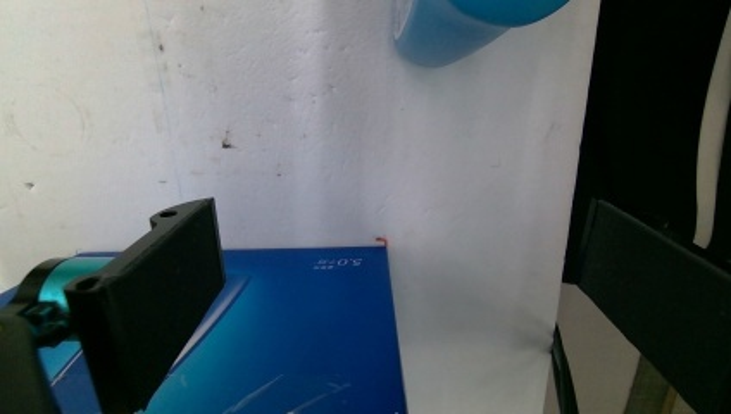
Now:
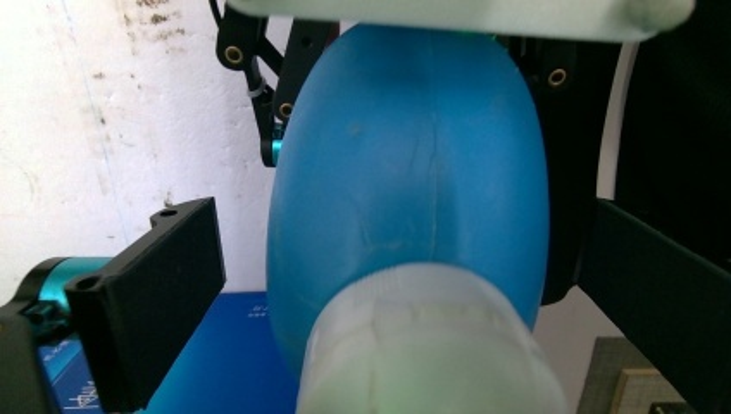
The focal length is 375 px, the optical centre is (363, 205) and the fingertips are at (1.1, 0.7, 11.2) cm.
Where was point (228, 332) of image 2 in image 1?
[289, 283]
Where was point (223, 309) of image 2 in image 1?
[283, 263]
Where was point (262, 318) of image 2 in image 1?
[329, 271]
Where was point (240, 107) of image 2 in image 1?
[311, 32]
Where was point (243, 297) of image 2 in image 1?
[305, 252]
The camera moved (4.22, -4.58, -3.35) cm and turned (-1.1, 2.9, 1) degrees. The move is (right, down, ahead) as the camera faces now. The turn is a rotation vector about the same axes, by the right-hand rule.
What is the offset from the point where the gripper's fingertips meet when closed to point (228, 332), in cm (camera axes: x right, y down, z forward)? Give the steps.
Match in image 1: (289, 283)
Lens distortion: small
With the camera's turn undone = (289, 283) rotated by (1.1, -2.9, -1) degrees = (271, 278)
Parallax in y = 278 - 332 = -54 px
Pixels from centre = 278 - 205 = 73 px
Depth = (focal length × move down - pixels from centre × move ahead) / parallax = (375 × (-4.58) - 73 × (-3.35)) / (-54) = (-1717.5 - (-244.55)) / (-54) = -1472.95 / (-54) = 27.3 cm
Right of the camera = (x - centre x) × depth / focal length = (228 - 363) × 27.3 / 375 = -9.8 cm
Down from the camera = (y - centre y) × depth / focal length = (332 - 205) × 27.3 / 375 = 9.2 cm
Offset = (right, down, depth) - fingertips = (-9.8, 9.2, 27.3) - (1.1, 0.7, 11.2) = (-10.9, 8.5, 16.1) cm
Between the fingers? no
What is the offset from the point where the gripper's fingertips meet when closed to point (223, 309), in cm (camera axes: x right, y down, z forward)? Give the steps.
Match in image 1: (283, 263)
Lens distortion: small
With the camera's turn undone = (283, 263) rotated by (1.1, -2.9, -1) degrees = (264, 258)
Parallax in y = 258 - 309 = -51 px
Pixels from centre = 258 - 205 = 53 px
Depth = (focal length × move down - pixels from centre × move ahead) / parallax = (375 × (-4.58) - 53 × (-3.35)) / (-51) = (-1717.5 - (-177.55)) / (-51) = -1539.95 / (-51) = 30.2 cm
Right of the camera = (x - centre x) × depth / focal length = (223 - 363) × 30.2 / 375 = -11.3 cm
Down from the camera = (y - centre y) × depth / focal length = (309 - 205) × 30.2 / 375 = 8.4 cm
Offset = (right, down, depth) - fingertips = (-11.3, 8.4, 30.2) - (1.1, 0.7, 11.2) = (-12.4, 7.7, 19.0) cm
Between the fingers? no
